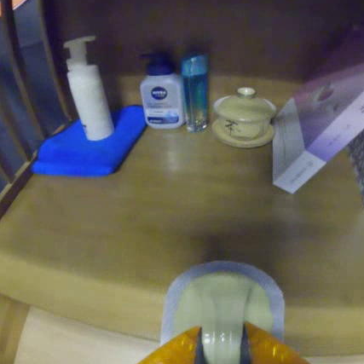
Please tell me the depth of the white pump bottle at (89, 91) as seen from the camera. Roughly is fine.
approximately 34 centimeters
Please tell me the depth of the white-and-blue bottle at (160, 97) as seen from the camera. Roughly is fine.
approximately 37 centimeters
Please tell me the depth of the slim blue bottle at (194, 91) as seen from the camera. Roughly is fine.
approximately 36 centimeters
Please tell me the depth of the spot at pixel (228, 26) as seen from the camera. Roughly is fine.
approximately 30 centimeters
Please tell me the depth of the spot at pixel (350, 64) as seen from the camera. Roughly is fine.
approximately 22 centimeters
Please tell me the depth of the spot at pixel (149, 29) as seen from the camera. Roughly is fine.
approximately 33 centimeters
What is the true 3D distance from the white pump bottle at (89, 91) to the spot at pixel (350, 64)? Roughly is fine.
approximately 32 centimeters
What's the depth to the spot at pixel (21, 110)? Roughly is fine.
approximately 33 centimeters
